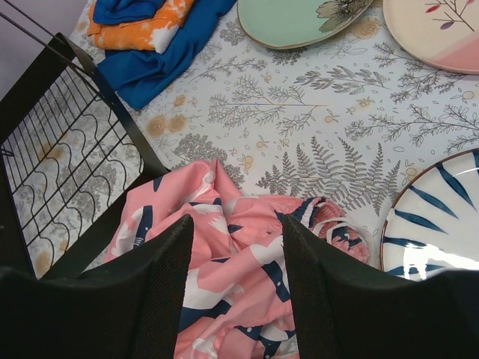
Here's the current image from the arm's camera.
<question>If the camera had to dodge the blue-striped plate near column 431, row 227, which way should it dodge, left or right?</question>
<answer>left</answer>
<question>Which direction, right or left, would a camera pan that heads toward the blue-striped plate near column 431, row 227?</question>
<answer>right</answer>
